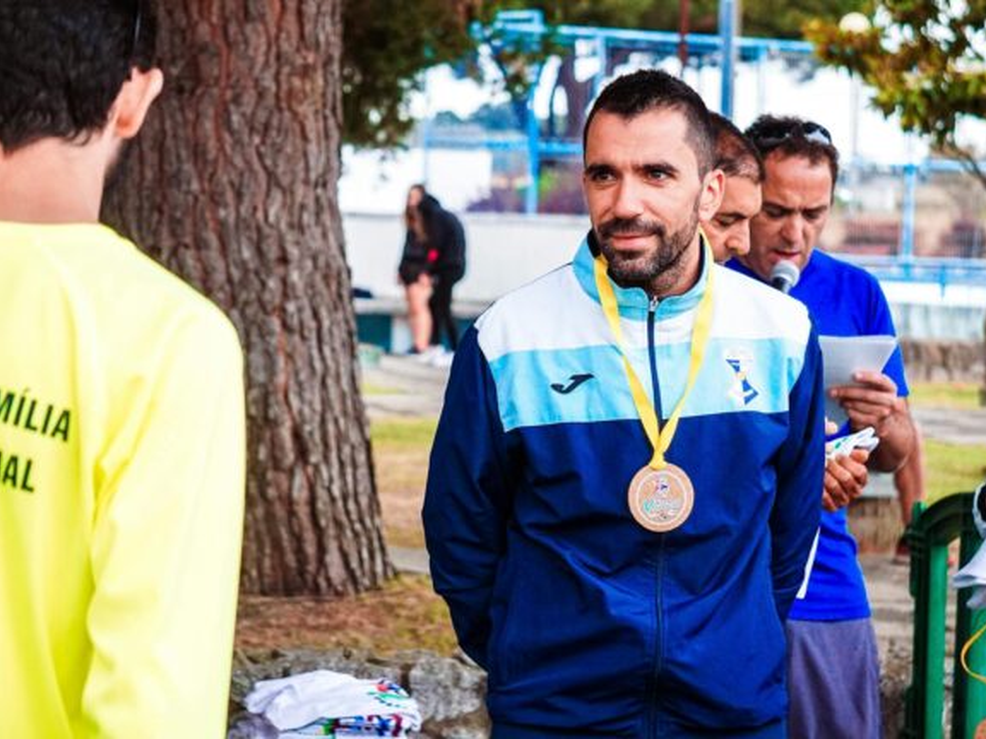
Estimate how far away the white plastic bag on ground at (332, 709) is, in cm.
387.5
